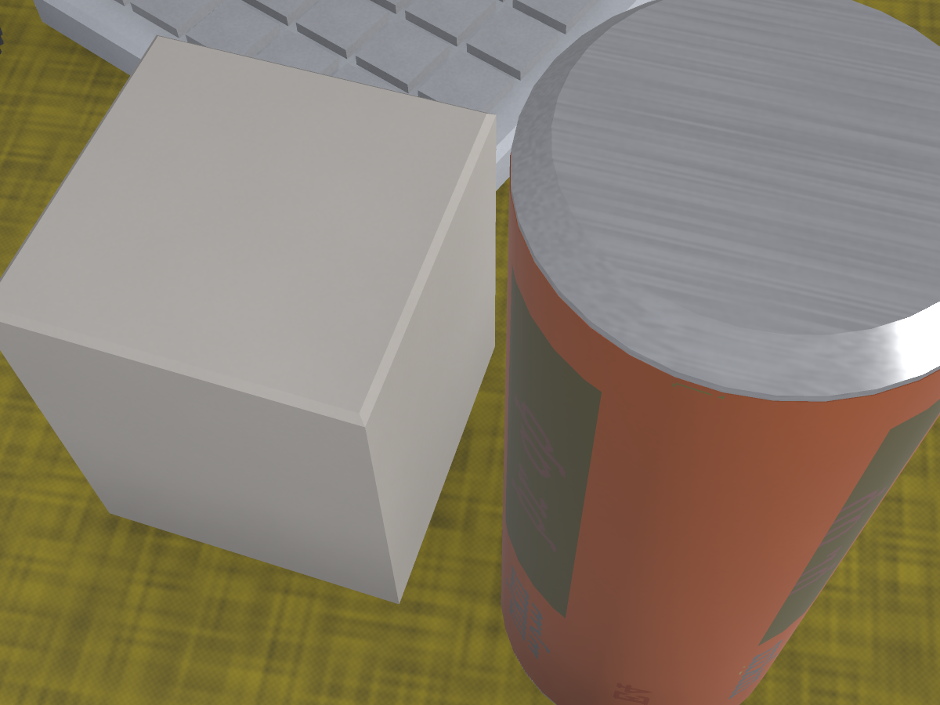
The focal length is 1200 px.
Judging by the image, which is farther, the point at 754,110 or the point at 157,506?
the point at 157,506

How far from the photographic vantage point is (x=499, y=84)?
11.08 inches

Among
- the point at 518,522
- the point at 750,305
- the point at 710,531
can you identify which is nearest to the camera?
the point at 750,305

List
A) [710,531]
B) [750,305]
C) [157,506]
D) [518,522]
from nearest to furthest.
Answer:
[750,305]
[710,531]
[518,522]
[157,506]

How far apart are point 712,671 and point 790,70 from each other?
9.7cm

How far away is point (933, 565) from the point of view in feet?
0.775

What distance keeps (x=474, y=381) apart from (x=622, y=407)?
0.129m

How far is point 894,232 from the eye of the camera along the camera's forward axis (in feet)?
0.369

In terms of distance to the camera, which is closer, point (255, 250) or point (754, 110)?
point (754, 110)

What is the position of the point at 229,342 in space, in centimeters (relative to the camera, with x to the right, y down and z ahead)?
(-3.5, -0.1, 17.6)

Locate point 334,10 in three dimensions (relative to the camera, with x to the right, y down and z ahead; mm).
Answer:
(-33, -84, 295)

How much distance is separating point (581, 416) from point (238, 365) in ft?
0.212

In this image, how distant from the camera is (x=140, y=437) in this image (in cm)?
20.2

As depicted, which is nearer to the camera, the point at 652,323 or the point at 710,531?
the point at 652,323

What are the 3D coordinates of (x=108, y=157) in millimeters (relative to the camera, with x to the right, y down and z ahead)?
(-59, -32, 194)

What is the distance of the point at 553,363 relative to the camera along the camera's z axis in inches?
4.95

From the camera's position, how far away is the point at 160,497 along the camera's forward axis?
22.4cm

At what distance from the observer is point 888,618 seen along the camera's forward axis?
0.757 ft

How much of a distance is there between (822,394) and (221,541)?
0.506 ft

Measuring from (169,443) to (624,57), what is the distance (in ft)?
0.360

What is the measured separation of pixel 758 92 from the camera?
0.400 ft

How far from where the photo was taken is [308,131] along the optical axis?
7.75 inches

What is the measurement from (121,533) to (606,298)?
16.0 cm
